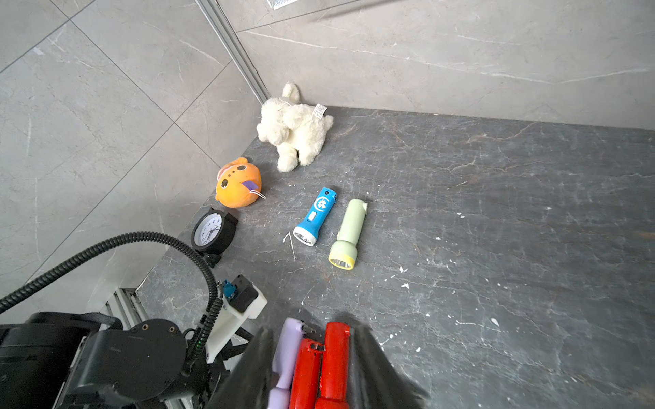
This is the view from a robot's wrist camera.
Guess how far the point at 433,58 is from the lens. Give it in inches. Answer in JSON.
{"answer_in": 16.8}
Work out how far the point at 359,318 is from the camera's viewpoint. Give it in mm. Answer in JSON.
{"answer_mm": 359}
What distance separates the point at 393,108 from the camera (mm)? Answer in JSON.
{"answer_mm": 561}
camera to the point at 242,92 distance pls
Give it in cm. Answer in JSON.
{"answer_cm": 77.4}
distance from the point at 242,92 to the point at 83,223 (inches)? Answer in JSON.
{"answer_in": 21.9}
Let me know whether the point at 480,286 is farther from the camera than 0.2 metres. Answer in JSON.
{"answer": true}
